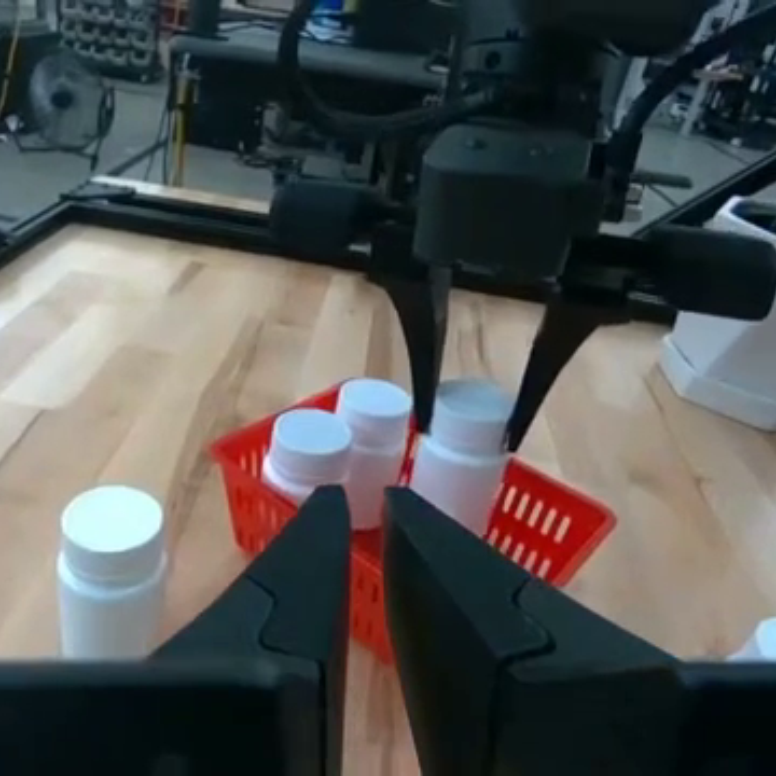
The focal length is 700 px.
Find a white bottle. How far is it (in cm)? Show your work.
Position in the image: (113, 559)
Edges: (59, 572), (164, 572)
Apparent size = 164 - 59 = 105 px
True size ≈ 3.7 cm
Distance from the camera = focal length × true size / apparent size = 700 × 3.7 / 105 = 24.7 cm
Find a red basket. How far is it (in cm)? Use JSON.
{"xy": [548, 524], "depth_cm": 33.0}
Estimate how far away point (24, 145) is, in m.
4.112
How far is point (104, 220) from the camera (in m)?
0.709
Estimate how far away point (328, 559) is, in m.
0.078
